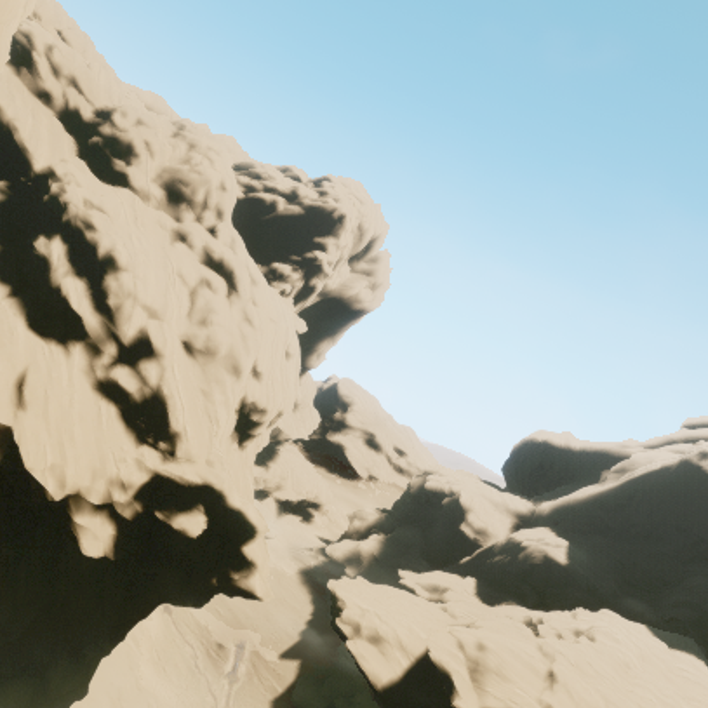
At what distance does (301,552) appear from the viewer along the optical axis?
75477mm

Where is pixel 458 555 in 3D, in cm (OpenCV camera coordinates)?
(1349, 2648, 7201)

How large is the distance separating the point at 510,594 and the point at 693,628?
642 inches

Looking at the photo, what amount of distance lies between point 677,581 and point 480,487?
2398cm

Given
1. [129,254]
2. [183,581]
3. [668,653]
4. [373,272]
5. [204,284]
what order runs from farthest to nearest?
[373,272] > [668,653] > [204,284] > [129,254] > [183,581]

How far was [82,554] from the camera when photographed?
29952mm

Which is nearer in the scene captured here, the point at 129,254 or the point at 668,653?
the point at 129,254

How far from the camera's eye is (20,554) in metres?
27.7

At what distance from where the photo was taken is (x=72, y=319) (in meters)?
32.7

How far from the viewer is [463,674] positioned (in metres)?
34.1

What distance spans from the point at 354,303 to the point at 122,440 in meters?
44.9

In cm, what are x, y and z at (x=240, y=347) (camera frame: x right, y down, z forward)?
(-803, -43, 3893)

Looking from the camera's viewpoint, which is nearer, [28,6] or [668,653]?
[28,6]

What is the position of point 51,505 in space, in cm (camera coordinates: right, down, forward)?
(-1535, 768, 2721)

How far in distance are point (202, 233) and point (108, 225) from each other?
7984mm

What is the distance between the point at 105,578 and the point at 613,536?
184 ft

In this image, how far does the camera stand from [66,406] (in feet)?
97.4

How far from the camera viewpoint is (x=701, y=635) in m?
51.5

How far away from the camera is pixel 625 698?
34.9 m

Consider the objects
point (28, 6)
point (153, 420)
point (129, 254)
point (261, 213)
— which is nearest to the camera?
point (28, 6)

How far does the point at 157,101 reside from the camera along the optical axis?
80.2 m

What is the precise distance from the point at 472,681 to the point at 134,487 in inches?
935

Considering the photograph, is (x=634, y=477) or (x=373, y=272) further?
(x=373, y=272)
